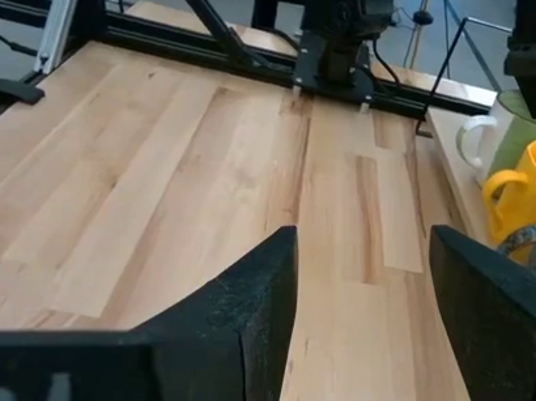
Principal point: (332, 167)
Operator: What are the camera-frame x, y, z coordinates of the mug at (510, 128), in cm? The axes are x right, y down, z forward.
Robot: 18.5, -4.0, 43.1
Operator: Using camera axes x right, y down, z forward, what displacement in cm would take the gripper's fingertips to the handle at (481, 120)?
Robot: 15.3, -6.9, 34.2
